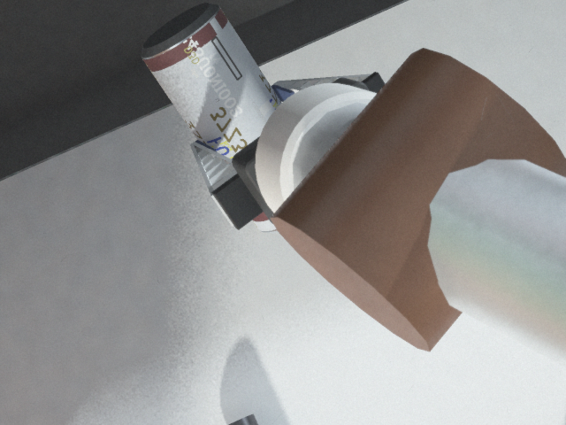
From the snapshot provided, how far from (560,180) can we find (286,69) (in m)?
0.469

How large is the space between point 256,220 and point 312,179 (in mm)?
276

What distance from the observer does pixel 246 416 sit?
92.1 cm

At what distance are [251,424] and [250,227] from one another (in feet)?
0.443

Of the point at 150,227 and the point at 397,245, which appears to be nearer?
the point at 397,245

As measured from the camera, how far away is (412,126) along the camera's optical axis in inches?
21.75

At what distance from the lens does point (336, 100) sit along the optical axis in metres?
0.641

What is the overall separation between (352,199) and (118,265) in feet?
1.441

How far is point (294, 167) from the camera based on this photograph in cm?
63.8

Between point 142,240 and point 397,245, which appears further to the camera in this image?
point 142,240

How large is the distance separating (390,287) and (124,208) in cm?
45.6

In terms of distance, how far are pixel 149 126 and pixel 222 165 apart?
233mm

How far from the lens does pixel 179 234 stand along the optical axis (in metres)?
0.966

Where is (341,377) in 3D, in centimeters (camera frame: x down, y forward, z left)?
(11.0, 94.8, -3.9)

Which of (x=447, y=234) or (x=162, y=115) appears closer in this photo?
(x=447, y=234)

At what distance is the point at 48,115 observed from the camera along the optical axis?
101.6cm

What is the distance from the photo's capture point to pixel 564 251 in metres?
0.506

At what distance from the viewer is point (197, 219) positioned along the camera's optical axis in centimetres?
96.7

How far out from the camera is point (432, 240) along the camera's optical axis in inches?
21.29

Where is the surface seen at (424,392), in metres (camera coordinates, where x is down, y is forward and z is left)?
(0.120, 0.946, -0.094)

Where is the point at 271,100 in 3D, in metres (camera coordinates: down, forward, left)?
(-0.064, 0.818, 0.006)
